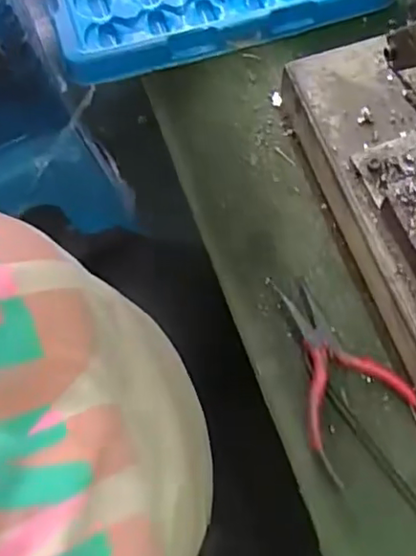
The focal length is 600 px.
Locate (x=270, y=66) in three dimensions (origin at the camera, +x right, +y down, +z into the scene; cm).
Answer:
(4.9, -16.7, 45.4)

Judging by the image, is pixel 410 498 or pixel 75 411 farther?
pixel 410 498

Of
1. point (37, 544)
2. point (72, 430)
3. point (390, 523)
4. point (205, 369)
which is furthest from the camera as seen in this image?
point (205, 369)

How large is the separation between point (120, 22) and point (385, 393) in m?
0.344

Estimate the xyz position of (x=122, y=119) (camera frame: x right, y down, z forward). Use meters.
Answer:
(-0.189, -0.356, 1.332)

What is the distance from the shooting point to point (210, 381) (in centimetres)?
60.7

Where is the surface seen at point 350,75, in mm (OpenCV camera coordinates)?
(98, -140, 393)

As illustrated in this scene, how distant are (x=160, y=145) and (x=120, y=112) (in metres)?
0.130

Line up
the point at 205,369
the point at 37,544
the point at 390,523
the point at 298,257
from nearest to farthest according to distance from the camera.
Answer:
the point at 37,544 < the point at 390,523 < the point at 298,257 < the point at 205,369

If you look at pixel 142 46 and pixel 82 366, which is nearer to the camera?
pixel 82 366

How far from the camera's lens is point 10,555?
0.865ft

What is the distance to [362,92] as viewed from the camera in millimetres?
387

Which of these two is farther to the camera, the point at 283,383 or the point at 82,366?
the point at 283,383

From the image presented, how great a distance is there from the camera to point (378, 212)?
0.358 meters

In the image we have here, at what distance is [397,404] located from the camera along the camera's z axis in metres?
0.372

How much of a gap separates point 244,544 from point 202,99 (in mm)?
516

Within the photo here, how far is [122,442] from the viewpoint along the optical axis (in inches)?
13.05

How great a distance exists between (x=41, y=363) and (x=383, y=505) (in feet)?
0.694

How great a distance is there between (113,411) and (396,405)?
170mm

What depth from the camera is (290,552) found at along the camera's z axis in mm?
719

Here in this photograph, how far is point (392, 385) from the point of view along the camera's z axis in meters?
0.368

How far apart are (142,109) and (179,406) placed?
40.13 inches

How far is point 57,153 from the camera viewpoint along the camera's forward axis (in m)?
0.807
